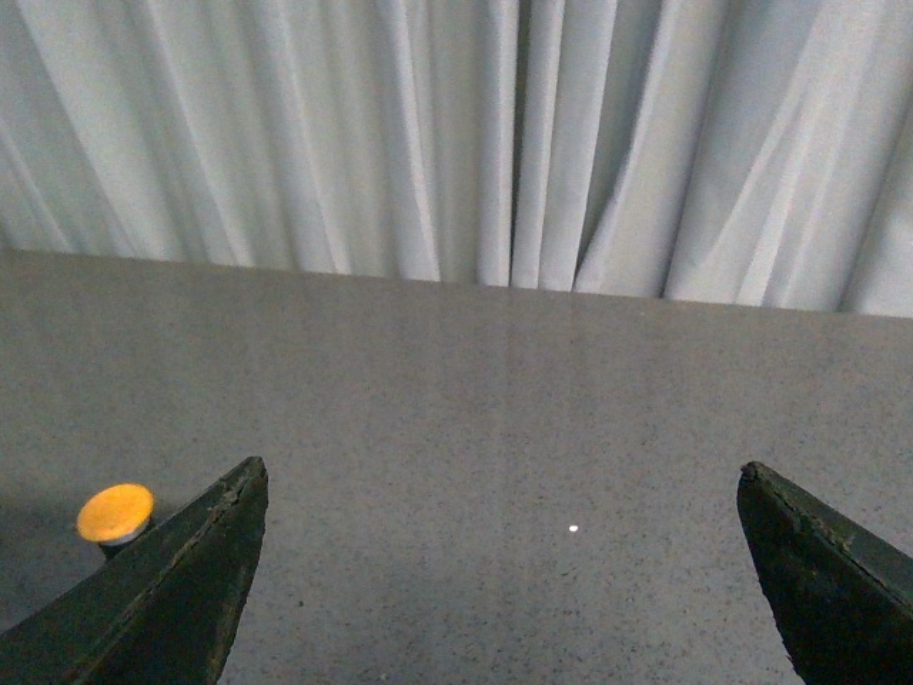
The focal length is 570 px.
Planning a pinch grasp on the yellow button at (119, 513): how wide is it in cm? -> 4.0
